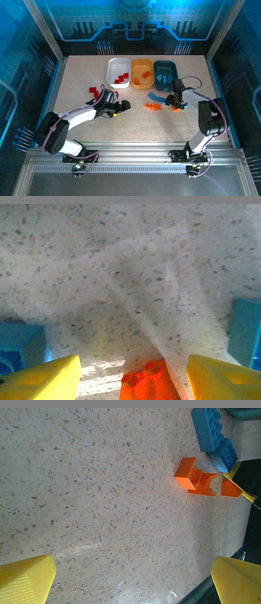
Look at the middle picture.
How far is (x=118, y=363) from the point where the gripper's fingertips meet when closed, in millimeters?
13

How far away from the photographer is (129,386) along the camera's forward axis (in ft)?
0.30

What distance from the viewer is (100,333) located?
9.8 cm

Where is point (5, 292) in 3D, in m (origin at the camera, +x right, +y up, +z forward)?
(-0.076, 0.007, 0.095)

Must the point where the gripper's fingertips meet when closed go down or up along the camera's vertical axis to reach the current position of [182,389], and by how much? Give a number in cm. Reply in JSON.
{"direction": "down", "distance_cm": 2.1}

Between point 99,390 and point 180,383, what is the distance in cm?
5.3

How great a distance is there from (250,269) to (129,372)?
3.63 inches

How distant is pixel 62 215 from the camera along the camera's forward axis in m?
0.09

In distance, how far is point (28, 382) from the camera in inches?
2.76

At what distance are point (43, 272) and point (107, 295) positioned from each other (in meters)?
0.04

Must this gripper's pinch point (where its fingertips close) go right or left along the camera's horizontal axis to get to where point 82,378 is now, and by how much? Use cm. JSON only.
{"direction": "left", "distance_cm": 3.4}

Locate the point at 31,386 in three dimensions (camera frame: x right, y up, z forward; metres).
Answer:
(-0.038, -0.031, 0.060)

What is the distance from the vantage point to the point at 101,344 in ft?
0.33

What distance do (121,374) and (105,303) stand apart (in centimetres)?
4.7

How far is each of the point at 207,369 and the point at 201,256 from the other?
2.25 inches

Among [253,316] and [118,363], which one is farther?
[118,363]

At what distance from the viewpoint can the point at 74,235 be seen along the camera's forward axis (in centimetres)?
8.7

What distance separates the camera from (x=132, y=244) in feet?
0.28

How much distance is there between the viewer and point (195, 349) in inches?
3.80

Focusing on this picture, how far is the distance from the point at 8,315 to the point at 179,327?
105 mm

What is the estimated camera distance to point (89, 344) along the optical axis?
99mm

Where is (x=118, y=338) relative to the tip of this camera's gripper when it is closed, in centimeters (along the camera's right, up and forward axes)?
(-0.9, 1.3, 0.5)

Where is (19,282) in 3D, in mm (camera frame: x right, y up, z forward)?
(-67, 12, 94)

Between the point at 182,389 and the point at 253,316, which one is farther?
the point at 182,389
